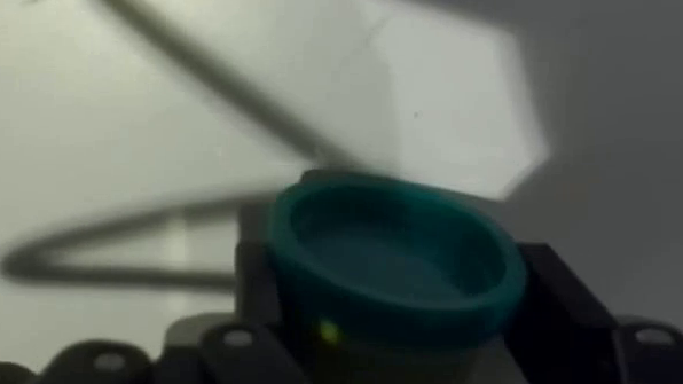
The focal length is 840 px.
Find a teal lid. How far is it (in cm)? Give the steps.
Location: (400, 267)
Endpoints: (268, 238), (523, 291)
Size in pixels = √((523 − 268)² + (291 − 238)²) = 260 px
True size ≈ 4.7 cm
Depth = focal length × true size ÷ size in pixels = 840 × 4.7 ÷ 260 = 15.2 cm
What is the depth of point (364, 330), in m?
0.144
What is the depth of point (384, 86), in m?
0.179
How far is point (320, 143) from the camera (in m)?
0.185
